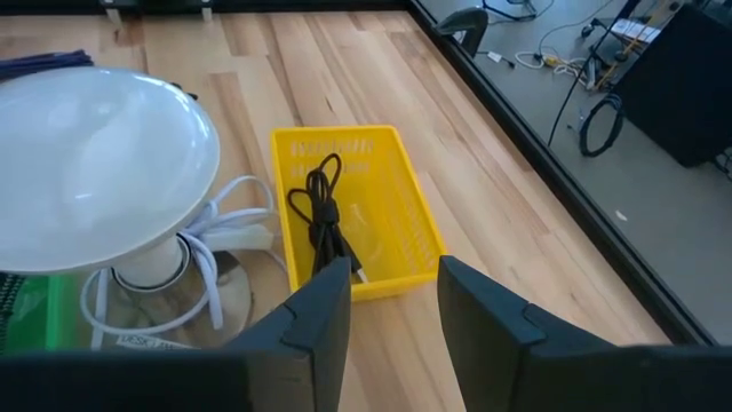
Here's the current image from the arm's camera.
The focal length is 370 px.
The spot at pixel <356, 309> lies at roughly 0.29 m from the camera.
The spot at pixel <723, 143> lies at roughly 1.74 m from the camera.
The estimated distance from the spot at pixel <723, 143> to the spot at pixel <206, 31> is 2.30 m.
